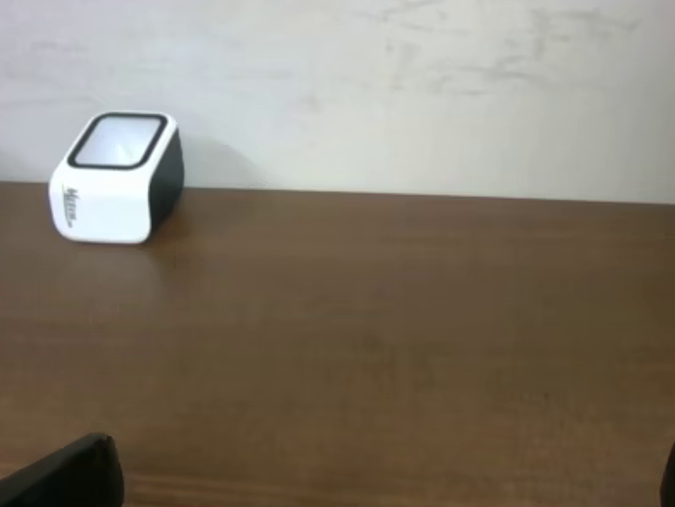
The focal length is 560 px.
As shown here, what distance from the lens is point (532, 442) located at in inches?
12.17

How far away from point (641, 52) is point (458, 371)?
394mm

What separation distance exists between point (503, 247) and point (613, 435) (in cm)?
23.3

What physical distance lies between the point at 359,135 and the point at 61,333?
34.4cm

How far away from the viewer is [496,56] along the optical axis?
0.549 meters

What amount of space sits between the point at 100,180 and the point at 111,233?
4.9 centimetres

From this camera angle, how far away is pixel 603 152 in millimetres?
585

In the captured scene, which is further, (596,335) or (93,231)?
(93,231)

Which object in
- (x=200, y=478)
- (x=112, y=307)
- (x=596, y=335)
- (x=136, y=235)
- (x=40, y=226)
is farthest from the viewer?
(x=40, y=226)

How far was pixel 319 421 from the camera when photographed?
33.0 cm

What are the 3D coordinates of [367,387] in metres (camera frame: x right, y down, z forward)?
(0.020, 0.085, 0.354)

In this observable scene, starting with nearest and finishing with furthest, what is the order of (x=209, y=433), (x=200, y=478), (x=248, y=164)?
(x=200, y=478)
(x=209, y=433)
(x=248, y=164)

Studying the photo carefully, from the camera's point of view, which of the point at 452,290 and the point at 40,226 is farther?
the point at 40,226

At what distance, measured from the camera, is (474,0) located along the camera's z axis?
527 millimetres

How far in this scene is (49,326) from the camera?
1.377 ft

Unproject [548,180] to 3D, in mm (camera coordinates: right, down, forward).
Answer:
(237, -82, 607)

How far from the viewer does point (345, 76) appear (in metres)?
0.576

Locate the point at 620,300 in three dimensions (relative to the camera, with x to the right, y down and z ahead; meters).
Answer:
(0.231, 0.039, 0.434)

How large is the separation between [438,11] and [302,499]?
453 millimetres

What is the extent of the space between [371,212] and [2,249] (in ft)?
1.117

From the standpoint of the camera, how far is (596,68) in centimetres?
54.3

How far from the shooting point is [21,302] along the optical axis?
1.470 ft
